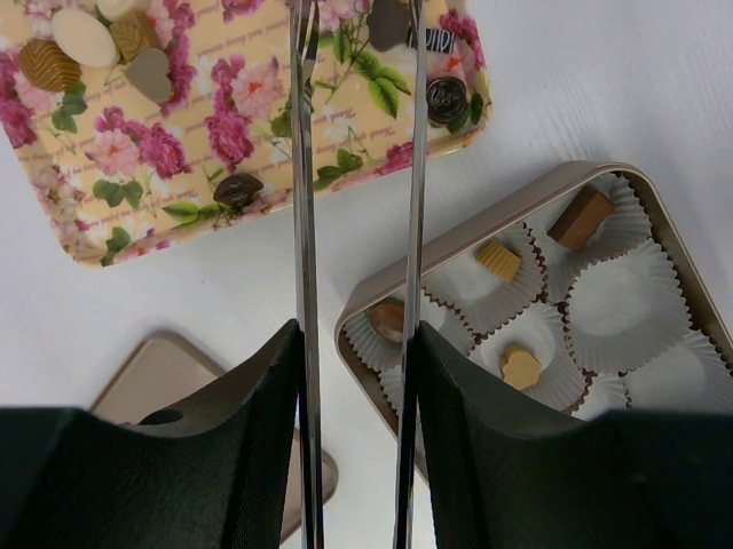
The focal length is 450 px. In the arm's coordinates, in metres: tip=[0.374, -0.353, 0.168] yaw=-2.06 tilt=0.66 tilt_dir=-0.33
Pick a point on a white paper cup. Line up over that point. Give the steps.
White paper cup: at (627, 308)
Spot straight below the gripper: (388, 253)
Offset right in the image ~ 0.152 m
Offset up in the image ~ -0.031 m
Image right, in the arm's axes = (cos(yaw), sin(yaw)) = (cos(-2.06), sin(-2.06)) = (-0.470, -0.883)
Image up, in the arm's axes = (-sin(yaw), cos(yaw)) = (0.883, -0.470)
Move = offset right * image right + offset up * image up = 0.152 * (-0.470, -0.883) + (-0.031) * (0.883, -0.470) = (-0.099, -0.120) m
Target = tip + move = (0.374, -0.353) + (-0.099, -0.120) = (0.275, -0.473) m
Length of the move = sqrt((-0.099)**2 + (-0.120)**2) = 0.156 m
Already lined up (within 0.02 m)? 0.156 >= 0.02, so no
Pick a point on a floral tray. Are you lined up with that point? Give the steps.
Floral tray: at (126, 170)
Spot straight below the gripper: (388, 253)
Offset right in the image ~ -0.174 m
Offset up in the image ~ 0.053 m
Image right, in the arm's axes = (cos(yaw), sin(yaw)) = (cos(-2.06), sin(-2.06)) = (-0.470, -0.883)
Image up, in the arm's axes = (-sin(yaw), cos(yaw)) = (0.883, -0.470)
Move = offset right * image right + offset up * image up = -0.174 * (-0.470, -0.883) + 0.053 * (0.883, -0.470) = (0.129, 0.129) m
Target = tip + move = (0.374, -0.353) + (0.129, 0.129) = (0.503, -0.224) m
Length of the move = sqrt(0.129**2 + 0.129**2) = 0.182 m
Lined up (within 0.02 m)? 0.182 >= 0.02, so no
